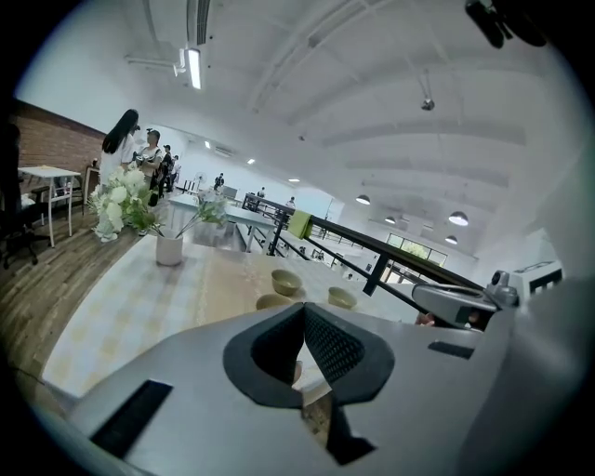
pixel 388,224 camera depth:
543.0 cm.
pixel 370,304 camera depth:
56.8 cm.
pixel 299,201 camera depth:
545.4 cm.
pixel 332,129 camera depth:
314.8 cm.
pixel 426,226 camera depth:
455.4 cm.
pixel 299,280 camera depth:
49.8 cm.
